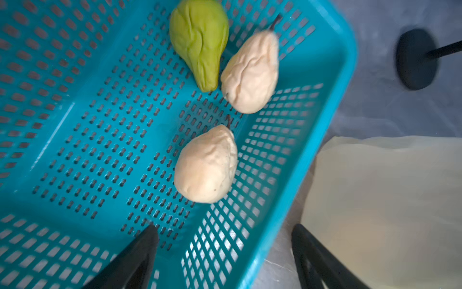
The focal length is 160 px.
the pear located at (x=199, y=27) in-plane fingertip correction: 3 centimeters left, 11 centimeters up
the teal basket located at (x=105, y=107) in-plane fingertip correction: 14 centimeters left, 4 centimeters up
